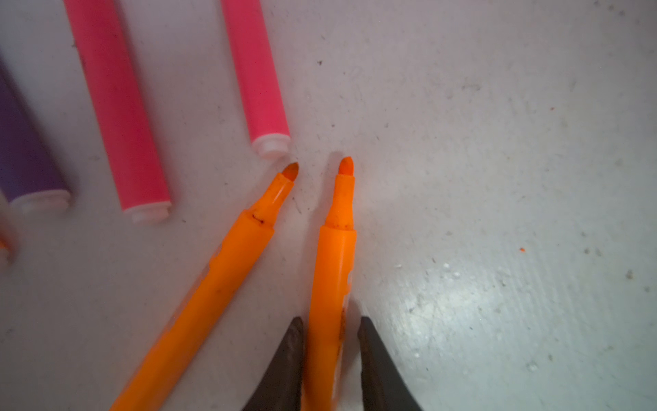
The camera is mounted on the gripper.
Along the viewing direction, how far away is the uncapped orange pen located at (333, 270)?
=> 8.2 centimeters
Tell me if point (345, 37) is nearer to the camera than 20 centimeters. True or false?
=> True
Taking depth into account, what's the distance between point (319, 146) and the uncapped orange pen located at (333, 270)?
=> 4.7 centimeters
